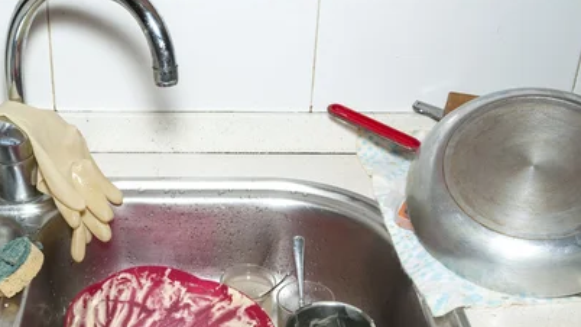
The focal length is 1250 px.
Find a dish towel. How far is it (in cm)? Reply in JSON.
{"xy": [412, 249], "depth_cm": 140.5}
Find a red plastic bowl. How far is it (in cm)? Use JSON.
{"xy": [159, 321], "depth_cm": 147.1}
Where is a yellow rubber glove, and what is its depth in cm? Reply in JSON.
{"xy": [52, 170], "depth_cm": 144.7}
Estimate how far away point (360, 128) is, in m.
1.610
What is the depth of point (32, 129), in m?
1.447
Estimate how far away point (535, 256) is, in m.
1.311
